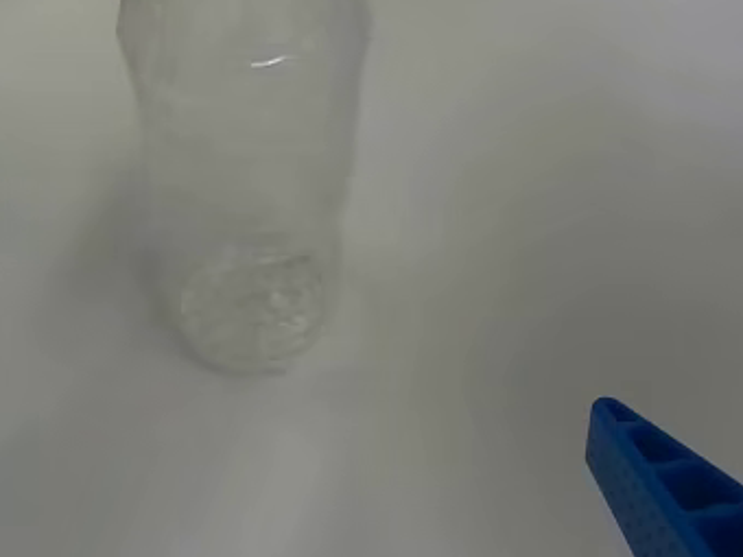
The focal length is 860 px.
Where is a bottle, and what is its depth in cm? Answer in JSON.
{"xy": [245, 42], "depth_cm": 19.2}
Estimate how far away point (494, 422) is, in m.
0.314
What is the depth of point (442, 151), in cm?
38.8
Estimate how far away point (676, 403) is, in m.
0.320
